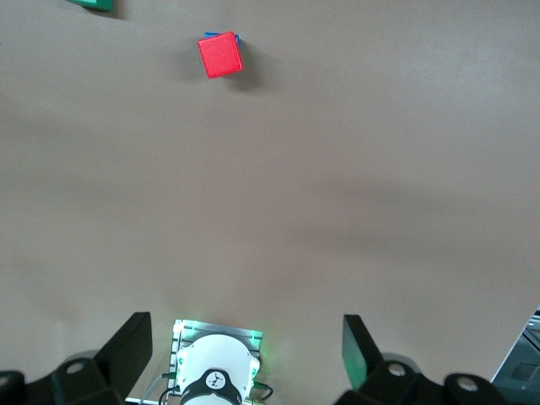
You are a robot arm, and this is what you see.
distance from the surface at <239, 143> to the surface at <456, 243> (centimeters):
47.8
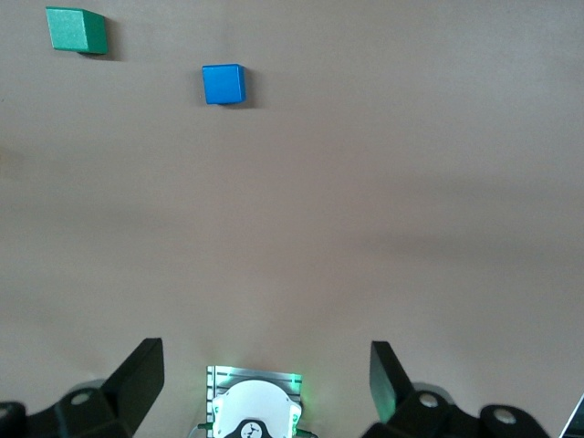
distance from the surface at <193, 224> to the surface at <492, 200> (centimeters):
50.3
